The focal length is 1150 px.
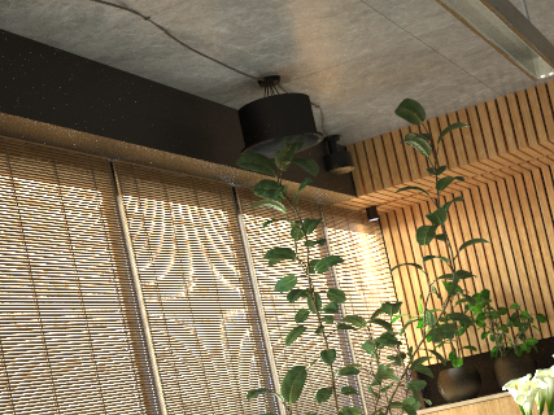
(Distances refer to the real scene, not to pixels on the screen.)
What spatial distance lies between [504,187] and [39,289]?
5.36 meters

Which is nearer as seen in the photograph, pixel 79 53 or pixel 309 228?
pixel 79 53

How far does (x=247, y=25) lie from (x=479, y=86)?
2.78 meters

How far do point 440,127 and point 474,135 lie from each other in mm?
312

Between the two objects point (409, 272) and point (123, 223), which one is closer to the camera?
point (123, 223)

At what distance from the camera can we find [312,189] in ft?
28.3

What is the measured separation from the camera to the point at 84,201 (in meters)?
6.20

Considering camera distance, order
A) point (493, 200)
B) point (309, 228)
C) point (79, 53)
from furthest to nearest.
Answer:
point (493, 200) > point (309, 228) > point (79, 53)

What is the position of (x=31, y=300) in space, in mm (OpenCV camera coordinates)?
(-1167, 446, 5541)

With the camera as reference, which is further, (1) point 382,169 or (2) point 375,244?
(2) point 375,244

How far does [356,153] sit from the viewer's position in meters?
9.36

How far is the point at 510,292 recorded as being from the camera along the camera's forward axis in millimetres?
9838

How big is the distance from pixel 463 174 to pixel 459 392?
1821mm

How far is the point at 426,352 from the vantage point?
33.3ft

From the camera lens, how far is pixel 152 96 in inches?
263

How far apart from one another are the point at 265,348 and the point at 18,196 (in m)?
2.48

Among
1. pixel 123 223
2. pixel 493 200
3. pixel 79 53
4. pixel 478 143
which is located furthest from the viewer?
pixel 493 200

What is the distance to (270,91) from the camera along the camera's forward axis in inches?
282

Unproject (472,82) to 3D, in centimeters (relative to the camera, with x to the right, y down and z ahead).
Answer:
(140, -89, 826)

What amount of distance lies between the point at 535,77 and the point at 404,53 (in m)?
1.40

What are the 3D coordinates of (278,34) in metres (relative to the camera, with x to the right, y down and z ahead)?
(0.01, -0.94, 6.40)

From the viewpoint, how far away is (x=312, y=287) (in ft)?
25.1

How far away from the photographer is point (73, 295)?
5847 millimetres
